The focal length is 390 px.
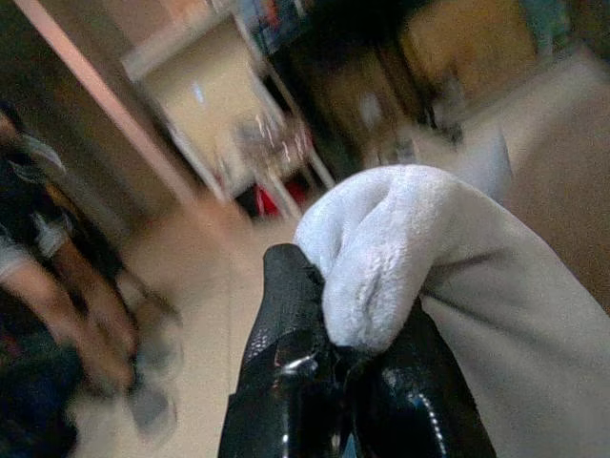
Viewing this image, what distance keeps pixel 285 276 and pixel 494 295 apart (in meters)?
0.05

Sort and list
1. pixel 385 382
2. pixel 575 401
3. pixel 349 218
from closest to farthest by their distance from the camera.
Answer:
pixel 385 382 < pixel 349 218 < pixel 575 401

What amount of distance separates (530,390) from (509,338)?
0.01 meters

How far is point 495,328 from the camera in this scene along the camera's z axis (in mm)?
93

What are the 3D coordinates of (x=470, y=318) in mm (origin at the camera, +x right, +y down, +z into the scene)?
(39, 22, 92)

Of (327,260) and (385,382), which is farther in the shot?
(327,260)

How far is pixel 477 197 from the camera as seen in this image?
0.280ft

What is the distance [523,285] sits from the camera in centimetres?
9.2

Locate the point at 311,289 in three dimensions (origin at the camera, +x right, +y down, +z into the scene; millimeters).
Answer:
(1, 11, 70)

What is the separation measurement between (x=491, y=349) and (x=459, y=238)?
0.03 m

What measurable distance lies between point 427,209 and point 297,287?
2.7 cm

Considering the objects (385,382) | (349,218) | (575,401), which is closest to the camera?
(385,382)

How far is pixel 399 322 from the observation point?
0.190 ft

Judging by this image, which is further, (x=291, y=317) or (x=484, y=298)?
(x=484, y=298)

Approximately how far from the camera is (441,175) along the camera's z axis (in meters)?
0.08

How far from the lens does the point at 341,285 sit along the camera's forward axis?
6.1 cm

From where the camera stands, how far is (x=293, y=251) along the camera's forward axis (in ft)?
0.28

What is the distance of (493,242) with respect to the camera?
3.46 inches

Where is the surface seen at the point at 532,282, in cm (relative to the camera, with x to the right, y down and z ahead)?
(5.4, 1.3, 9.3)

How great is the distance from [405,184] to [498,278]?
3.6 centimetres

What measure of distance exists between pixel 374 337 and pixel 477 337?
4.7cm

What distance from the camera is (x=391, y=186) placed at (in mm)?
75

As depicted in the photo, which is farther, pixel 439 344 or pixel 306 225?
pixel 306 225
